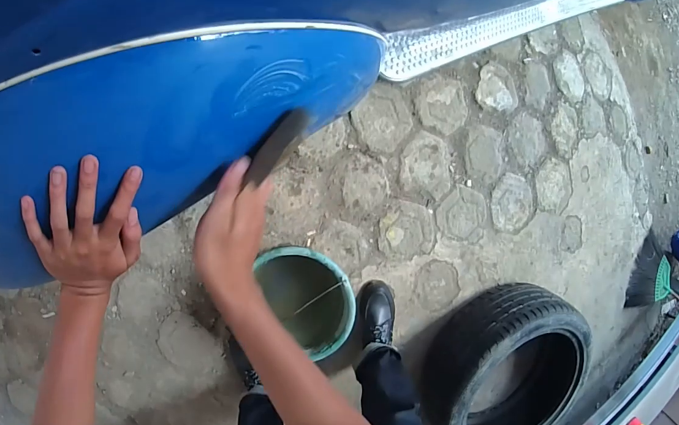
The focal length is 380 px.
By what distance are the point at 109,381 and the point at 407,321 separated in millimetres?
1020

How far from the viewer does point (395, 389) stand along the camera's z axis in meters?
0.873

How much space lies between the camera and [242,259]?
0.329 m

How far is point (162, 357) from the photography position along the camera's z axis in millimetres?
1035

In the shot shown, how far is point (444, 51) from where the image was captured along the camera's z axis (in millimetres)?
825

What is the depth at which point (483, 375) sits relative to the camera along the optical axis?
37.10 inches

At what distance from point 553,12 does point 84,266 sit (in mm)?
1266

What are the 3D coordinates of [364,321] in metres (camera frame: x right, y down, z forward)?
(0.082, 0.317, 1.085)

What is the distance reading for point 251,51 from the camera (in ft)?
0.937

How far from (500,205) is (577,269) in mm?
489

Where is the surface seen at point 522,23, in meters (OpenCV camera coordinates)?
(0.543, -0.517, 0.871)

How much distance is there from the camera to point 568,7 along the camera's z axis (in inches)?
35.04

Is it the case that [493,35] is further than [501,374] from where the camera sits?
No

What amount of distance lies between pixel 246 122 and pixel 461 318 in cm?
101.0

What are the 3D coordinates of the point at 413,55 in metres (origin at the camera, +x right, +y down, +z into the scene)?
(0.186, -0.357, 0.808)

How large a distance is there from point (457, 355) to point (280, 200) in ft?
2.258

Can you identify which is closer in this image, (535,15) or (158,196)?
(158,196)

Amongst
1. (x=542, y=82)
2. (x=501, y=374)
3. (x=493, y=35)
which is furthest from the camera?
(x=501, y=374)

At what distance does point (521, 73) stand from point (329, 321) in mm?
1006

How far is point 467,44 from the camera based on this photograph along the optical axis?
0.840 meters

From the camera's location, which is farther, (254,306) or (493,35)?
(493,35)

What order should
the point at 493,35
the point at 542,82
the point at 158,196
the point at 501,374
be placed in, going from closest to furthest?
the point at 158,196, the point at 493,35, the point at 542,82, the point at 501,374

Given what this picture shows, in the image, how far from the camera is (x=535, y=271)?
1217 mm
